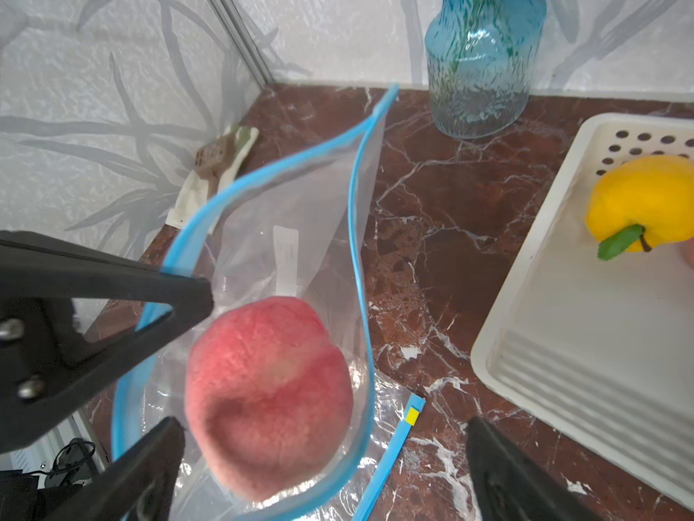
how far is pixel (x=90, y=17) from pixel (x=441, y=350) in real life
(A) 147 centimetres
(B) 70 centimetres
(B) 70 centimetres
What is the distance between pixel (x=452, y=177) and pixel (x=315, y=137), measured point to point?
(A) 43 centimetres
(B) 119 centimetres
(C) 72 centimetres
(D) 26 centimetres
(D) 26 centimetres
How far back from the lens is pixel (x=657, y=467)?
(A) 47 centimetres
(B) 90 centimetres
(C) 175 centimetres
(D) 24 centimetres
(D) 24 centimetres
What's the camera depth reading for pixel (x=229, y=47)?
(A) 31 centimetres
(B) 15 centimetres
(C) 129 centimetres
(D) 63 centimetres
(D) 63 centimetres
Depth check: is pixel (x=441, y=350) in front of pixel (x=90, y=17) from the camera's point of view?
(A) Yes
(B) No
(A) Yes
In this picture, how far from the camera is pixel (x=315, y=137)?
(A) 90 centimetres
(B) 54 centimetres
(B) 54 centimetres
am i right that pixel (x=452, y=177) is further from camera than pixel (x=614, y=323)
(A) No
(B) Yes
(B) Yes
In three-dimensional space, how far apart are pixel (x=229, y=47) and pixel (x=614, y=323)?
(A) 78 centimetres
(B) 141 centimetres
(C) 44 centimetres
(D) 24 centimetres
(A) 78 centimetres
